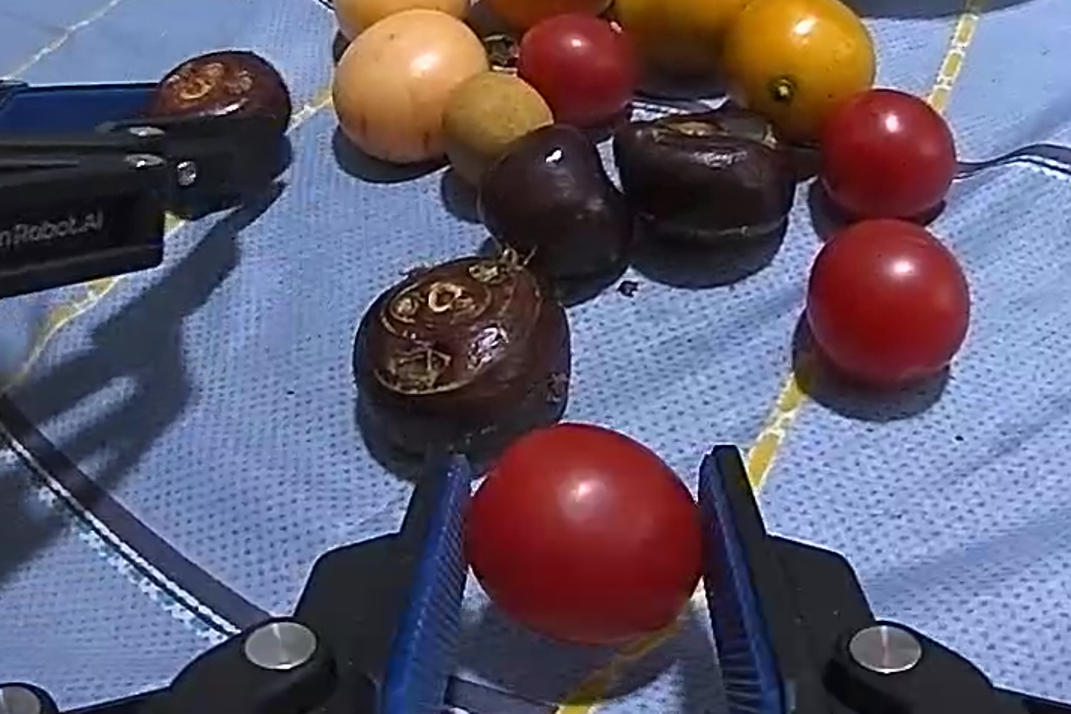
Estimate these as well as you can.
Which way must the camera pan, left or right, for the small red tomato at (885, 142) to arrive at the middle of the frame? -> right
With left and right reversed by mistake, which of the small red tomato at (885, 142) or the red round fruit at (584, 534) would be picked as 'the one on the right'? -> the red round fruit
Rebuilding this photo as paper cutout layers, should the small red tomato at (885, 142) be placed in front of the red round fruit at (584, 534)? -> no
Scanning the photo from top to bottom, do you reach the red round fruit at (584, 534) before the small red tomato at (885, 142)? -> no
